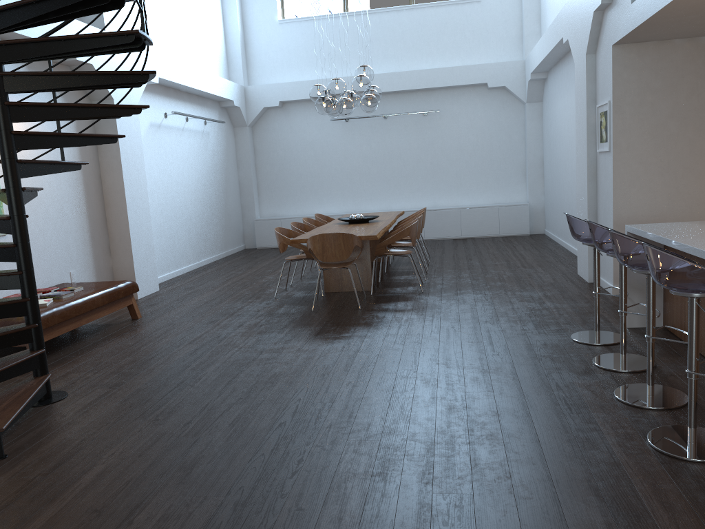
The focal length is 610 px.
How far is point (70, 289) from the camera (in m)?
6.10
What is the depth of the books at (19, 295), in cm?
586.6
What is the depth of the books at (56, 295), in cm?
585.1
